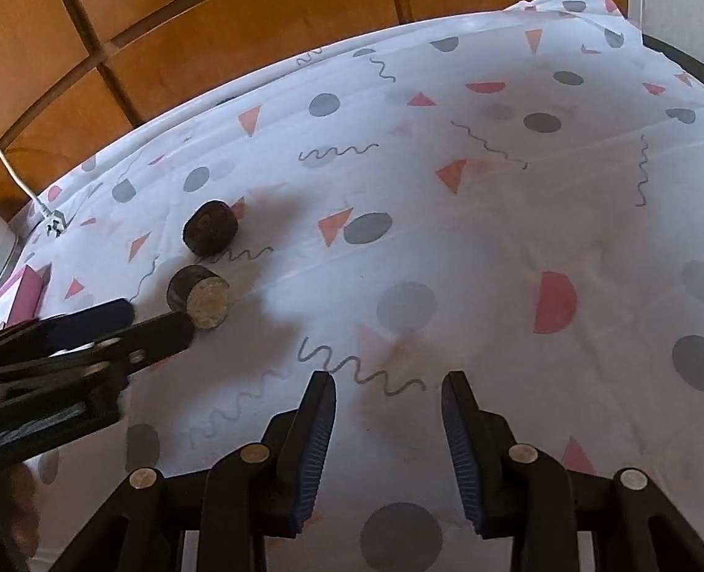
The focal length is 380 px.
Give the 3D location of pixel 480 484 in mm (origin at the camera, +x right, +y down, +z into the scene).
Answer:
(26, 42, 69)

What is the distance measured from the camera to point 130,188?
35.2cm

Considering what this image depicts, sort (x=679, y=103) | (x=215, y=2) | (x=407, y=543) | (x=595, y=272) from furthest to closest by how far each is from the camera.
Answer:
(x=215, y=2) > (x=679, y=103) > (x=595, y=272) > (x=407, y=543)

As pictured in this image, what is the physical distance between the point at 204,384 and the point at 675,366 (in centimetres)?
23.5

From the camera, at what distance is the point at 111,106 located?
1.330ft

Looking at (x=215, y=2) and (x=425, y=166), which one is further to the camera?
(x=215, y=2)

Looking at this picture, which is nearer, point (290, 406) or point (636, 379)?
point (636, 379)

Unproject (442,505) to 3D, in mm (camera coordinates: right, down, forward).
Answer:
(32, 84, 124)

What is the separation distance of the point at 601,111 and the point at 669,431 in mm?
259

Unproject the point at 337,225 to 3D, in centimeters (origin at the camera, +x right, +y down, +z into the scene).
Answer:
(-0.9, -3.8, 23.9)

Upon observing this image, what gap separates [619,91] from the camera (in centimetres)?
25.4

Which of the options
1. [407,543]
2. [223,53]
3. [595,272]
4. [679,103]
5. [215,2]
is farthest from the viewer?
[223,53]

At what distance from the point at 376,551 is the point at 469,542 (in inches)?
1.38

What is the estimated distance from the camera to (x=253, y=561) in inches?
2.01

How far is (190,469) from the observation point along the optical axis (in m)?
0.162

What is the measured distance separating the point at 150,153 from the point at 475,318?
0.431 m

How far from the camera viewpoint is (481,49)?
0.314 meters

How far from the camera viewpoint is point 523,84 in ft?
0.957

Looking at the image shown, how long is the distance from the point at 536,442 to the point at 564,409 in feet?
0.061

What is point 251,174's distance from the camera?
1.024 ft

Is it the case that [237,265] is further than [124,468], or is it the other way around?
[237,265]

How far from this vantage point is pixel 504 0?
1.229ft

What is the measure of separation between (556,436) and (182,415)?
18.2cm
